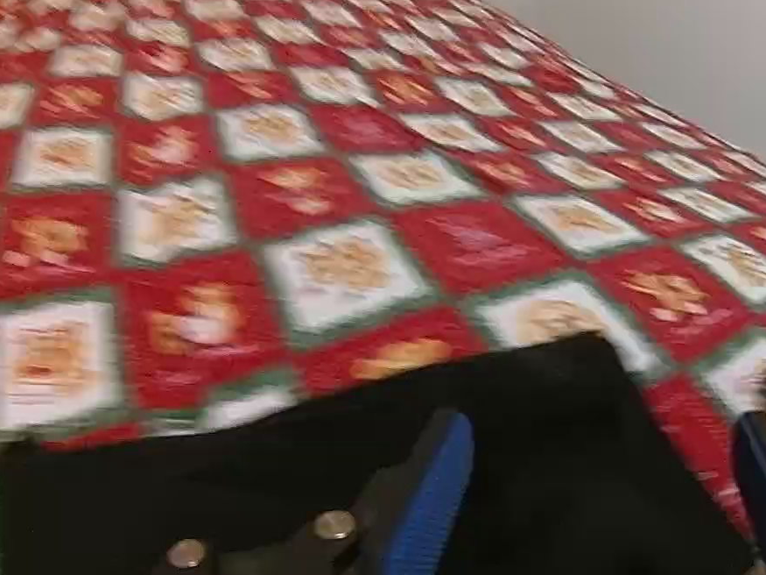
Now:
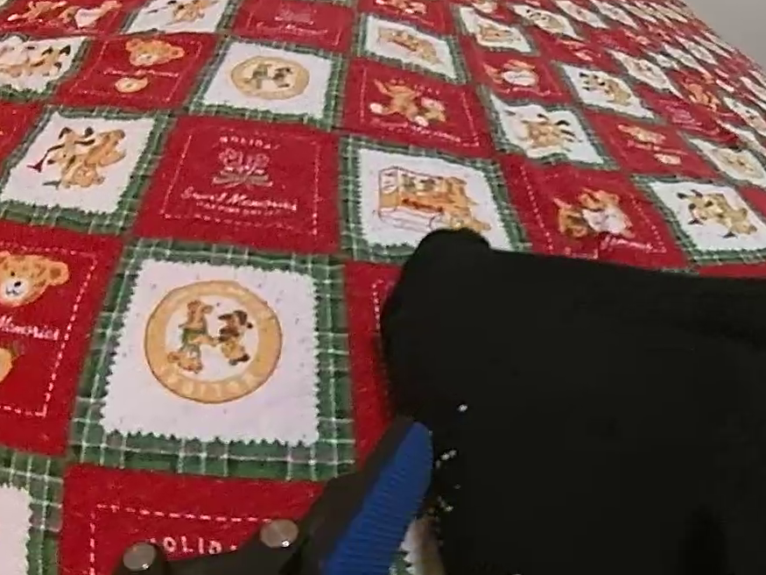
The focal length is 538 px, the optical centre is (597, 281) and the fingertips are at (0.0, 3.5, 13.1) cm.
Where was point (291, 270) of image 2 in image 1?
out of view
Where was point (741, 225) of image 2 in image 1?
[376, 275]
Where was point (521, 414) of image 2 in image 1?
out of view
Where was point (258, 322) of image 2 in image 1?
out of view
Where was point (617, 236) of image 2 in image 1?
[208, 345]
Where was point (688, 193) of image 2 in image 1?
[316, 250]
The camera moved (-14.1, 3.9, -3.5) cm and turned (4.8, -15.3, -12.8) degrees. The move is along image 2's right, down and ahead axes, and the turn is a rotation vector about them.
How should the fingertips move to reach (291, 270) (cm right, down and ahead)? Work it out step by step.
In image 1: out of view, so can't triangulate
Estimated depth ≈ 18.3 cm
Right of the camera ≈ -11.8 cm
Down from the camera ≈ -0.4 cm
From the fingertips = (right, down, depth) - fingertips = (-11.8, -0.4, 18.3) - (0.0, 3.5, 13.1) = (-11.8, -3.9, 5.2) cm
Between the fingers? no
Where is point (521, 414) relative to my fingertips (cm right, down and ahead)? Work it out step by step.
In image 1: out of view, so can't triangulate
Estimated depth ≈ 15.2 cm
Right of the camera = (x - centre x) * depth / focal length = (521 - 597) * 15.2 / 538 = -2.1 cm
Down from the camera = (y - centre y) * depth / focal length = (414 - 281) * 15.2 / 538 = 3.8 cm
From the fingertips = (right, down, depth) - fingertips = (-2.1, 3.8, 15.2) - (0.0, 3.5, 13.1) = (-2.1, 0.3, 2.1) cm
Between the fingers? no
